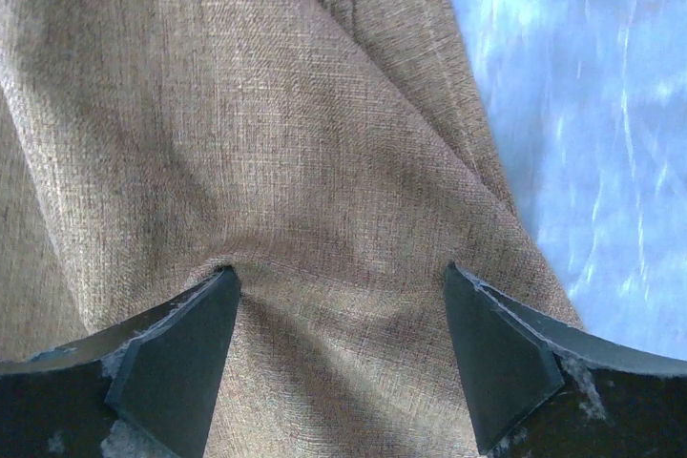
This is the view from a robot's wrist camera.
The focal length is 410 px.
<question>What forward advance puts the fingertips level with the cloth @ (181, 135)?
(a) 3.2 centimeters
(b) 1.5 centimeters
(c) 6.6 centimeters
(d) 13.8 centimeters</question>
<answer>(a) 3.2 centimeters</answer>
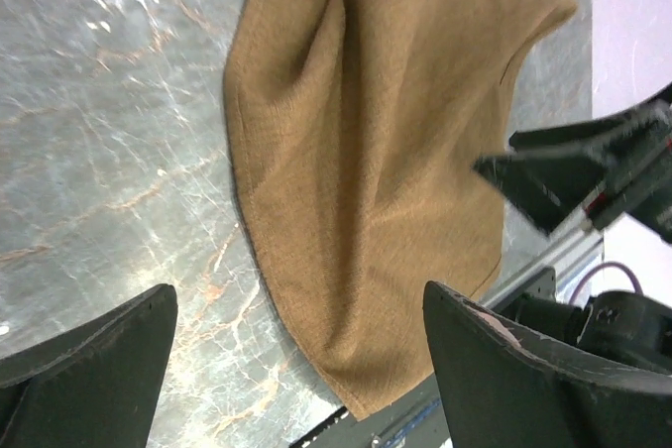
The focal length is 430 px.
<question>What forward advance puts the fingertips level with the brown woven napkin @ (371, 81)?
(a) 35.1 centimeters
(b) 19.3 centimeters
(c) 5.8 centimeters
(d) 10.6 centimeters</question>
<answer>(b) 19.3 centimeters</answer>
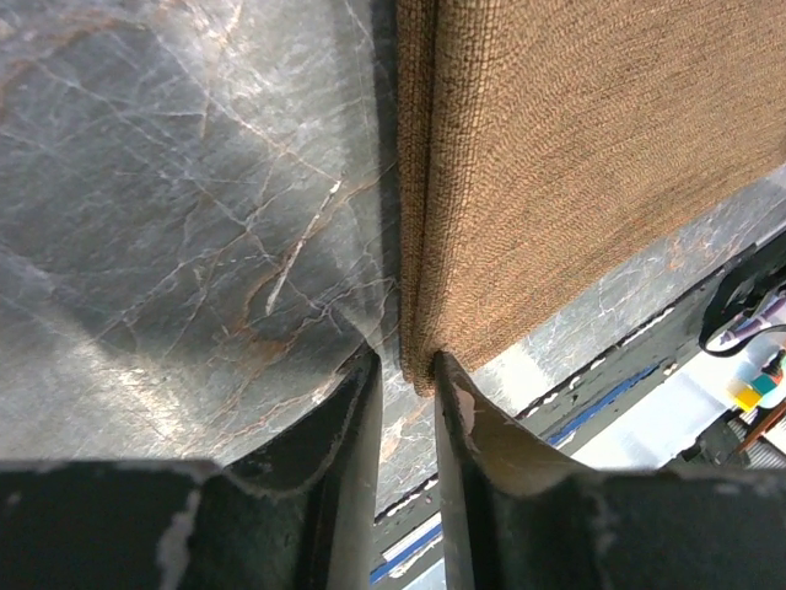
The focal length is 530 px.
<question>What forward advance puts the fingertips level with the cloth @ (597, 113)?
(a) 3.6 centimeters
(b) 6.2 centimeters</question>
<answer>(a) 3.6 centimeters</answer>
